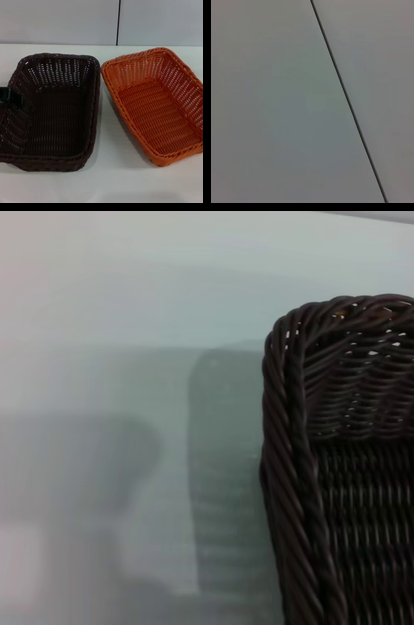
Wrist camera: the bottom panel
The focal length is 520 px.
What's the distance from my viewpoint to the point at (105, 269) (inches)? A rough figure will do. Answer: 16 in.
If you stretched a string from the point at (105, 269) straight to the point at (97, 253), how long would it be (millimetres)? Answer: ~15 mm
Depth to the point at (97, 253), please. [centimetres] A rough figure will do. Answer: Depth: 40 cm.
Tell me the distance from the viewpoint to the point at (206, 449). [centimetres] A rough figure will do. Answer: Roughly 36 cm.
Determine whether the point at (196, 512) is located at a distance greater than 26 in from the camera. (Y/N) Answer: N
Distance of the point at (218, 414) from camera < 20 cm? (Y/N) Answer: N
